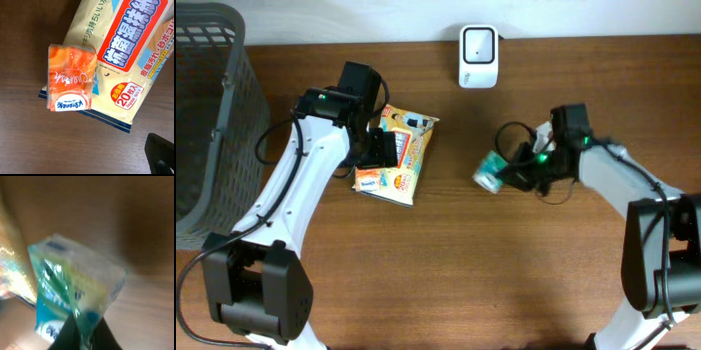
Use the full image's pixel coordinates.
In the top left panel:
Set the gripper width for the small orange packet at [71, 77]: how wide is it? Reply in plain English.
=> That'd be about 5.2 centimeters.
How much distance separates the camera from the small orange packet at [71, 77]? Reply in plain English.
=> I'd estimate 17.1 centimeters.
